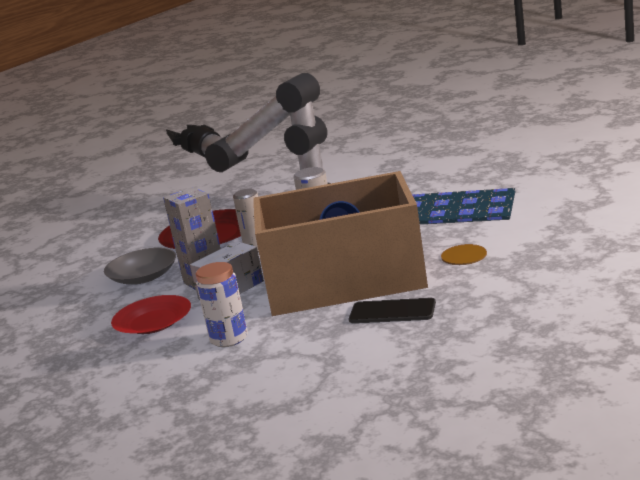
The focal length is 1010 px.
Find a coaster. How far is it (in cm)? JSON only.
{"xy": [464, 254], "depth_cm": 200.7}
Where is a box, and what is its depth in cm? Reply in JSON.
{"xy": [191, 228], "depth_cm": 201.4}
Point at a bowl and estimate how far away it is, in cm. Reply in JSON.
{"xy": [140, 266], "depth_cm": 222.3}
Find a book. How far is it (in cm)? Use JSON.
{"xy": [465, 206], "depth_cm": 222.6}
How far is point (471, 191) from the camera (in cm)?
230.4
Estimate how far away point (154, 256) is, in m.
2.23
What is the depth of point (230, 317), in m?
1.79
